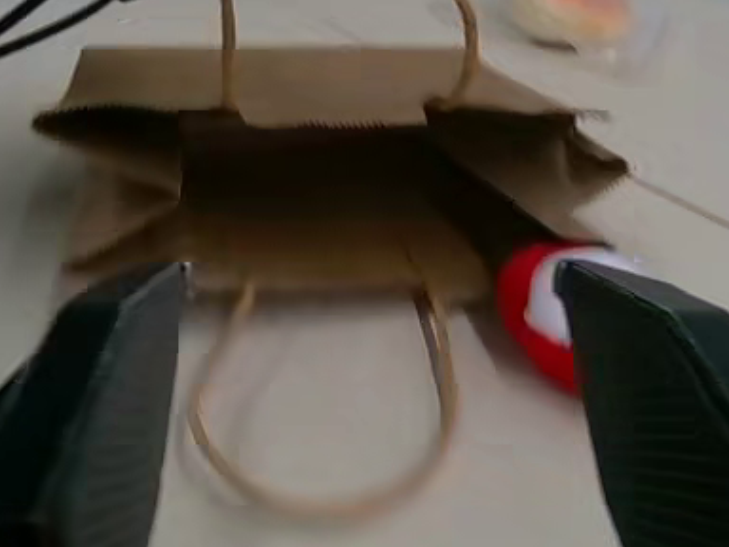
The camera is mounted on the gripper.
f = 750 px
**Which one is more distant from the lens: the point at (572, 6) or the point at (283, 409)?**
point at (572, 6)

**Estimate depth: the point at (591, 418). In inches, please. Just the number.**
3.7

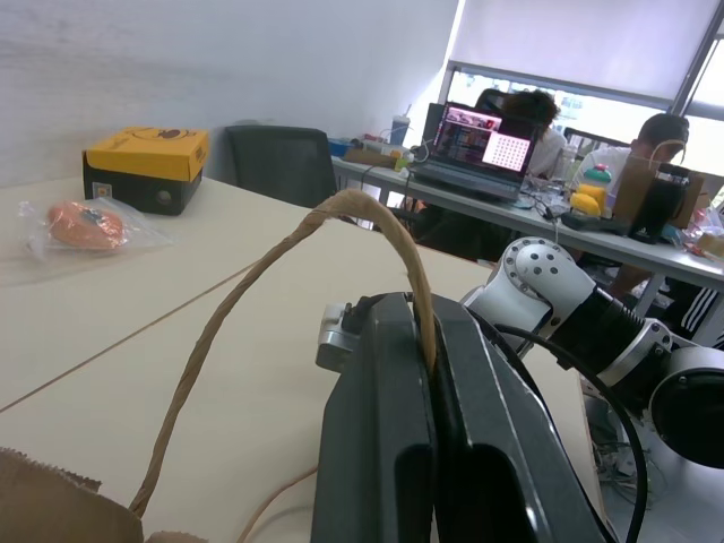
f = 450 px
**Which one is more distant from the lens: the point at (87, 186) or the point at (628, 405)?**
point at (87, 186)

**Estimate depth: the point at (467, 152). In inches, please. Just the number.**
56.2

